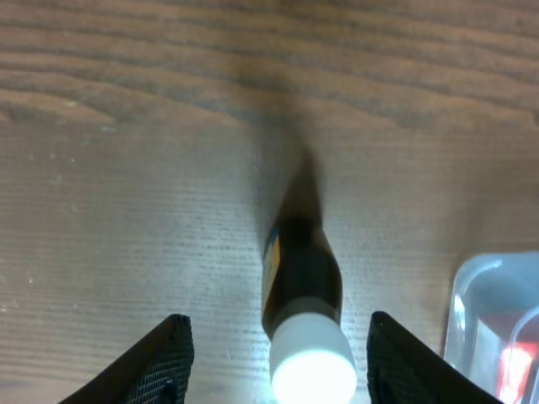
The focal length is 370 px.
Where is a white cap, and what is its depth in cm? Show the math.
Position in the image: (313, 374)
Edge pixels: (270, 358), (353, 358)
Size in the image = 353 - 270 = 83 px
Real size ≈ 2.8 cm
Depth = focal length · real size / size in the image = 370 · 2.8 / 83 = 12.5 cm
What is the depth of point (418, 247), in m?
0.228
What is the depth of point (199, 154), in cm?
21.2
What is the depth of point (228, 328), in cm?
24.3
